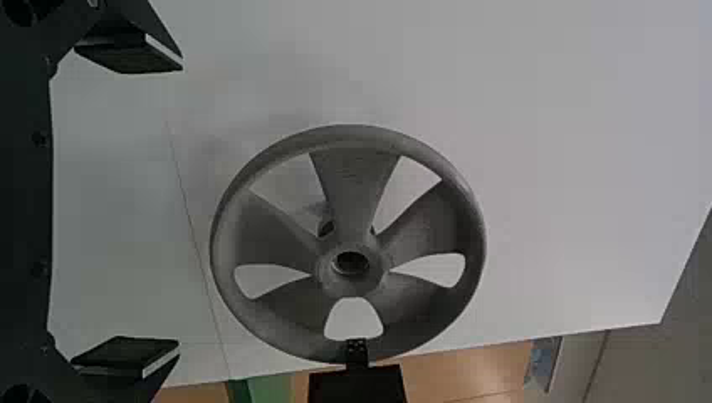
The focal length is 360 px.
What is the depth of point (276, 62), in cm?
39.8
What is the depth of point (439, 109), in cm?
44.4
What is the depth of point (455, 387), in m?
1.348
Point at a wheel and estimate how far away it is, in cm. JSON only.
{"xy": [346, 261], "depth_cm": 40.4}
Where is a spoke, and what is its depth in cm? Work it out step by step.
Location: (298, 299)
Endpoints: (277, 287), (328, 312)
Size in the image = sqrt((328 - 277)^2 + (312 - 287)^2) = 57 px
Real size: about 6.7 cm
Depth = focal length * real size / size in the image = 360 * 6.7 / 57 = 42.3 cm
